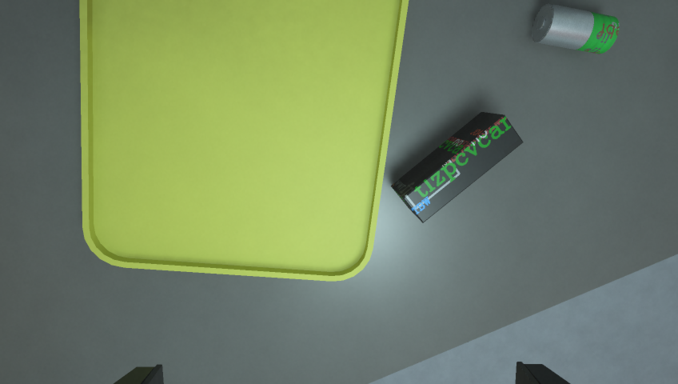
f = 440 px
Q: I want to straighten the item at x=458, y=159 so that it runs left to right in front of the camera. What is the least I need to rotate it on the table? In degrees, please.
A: 39 degrees.
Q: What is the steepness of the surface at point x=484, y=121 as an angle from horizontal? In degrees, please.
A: 90 degrees.
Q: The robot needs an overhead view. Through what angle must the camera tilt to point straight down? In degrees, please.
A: 15 degrees.
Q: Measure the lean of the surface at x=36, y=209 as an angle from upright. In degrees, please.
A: 90 degrees.
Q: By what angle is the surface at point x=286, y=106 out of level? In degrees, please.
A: 0 degrees.
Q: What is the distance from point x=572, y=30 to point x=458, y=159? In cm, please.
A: 12 centimeters.
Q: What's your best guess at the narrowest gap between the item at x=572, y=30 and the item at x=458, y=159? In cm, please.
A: 6 centimeters.
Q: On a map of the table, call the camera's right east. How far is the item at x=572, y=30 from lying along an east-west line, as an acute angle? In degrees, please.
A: 9 degrees.
